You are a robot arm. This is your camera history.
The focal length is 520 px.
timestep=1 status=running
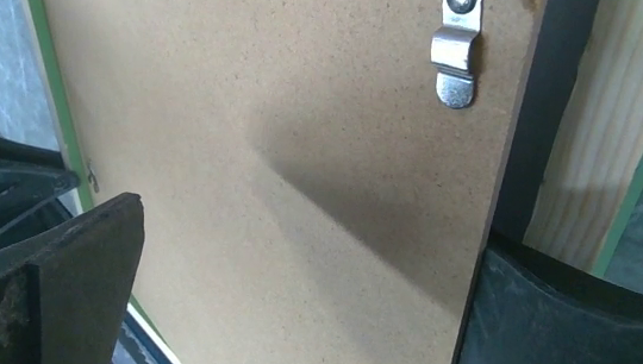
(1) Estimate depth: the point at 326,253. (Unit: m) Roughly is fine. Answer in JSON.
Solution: {"result_m": 0.16}
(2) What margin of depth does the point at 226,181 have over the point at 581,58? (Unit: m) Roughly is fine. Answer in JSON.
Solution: {"result_m": 0.10}
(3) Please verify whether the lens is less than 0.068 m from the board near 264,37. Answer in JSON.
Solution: {"result": false}
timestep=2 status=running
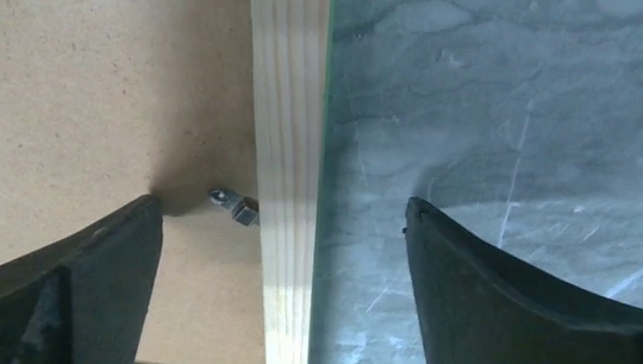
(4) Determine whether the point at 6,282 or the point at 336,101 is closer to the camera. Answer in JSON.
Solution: {"result": "point at 6,282"}
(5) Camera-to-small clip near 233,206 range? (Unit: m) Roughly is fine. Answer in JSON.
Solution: {"result_m": 0.15}
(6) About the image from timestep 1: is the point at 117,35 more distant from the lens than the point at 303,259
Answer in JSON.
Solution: {"result": true}
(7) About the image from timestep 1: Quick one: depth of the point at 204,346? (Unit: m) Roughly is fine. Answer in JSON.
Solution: {"result_m": 0.30}
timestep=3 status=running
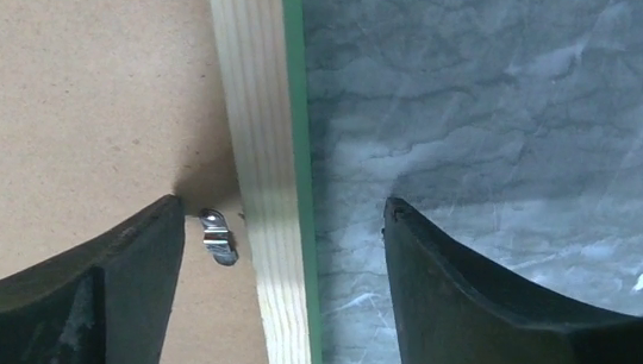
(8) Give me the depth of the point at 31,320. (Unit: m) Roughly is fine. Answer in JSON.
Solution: {"result_m": 0.07}
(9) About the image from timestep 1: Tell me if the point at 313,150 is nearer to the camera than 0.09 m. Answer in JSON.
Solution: {"result": false}
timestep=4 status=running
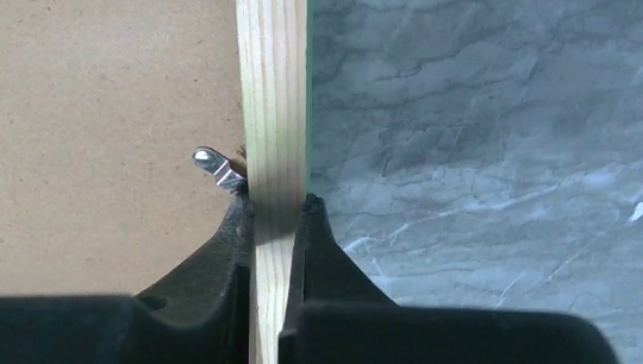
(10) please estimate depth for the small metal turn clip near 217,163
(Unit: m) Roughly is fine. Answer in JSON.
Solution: {"result_m": 0.15}
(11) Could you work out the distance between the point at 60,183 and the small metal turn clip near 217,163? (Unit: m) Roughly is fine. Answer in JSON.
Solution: {"result_m": 0.05}
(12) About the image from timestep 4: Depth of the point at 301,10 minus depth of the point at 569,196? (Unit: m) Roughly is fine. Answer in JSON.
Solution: {"result_m": -0.05}
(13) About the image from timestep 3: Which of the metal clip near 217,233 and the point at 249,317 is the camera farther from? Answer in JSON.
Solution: {"result": "point at 249,317"}
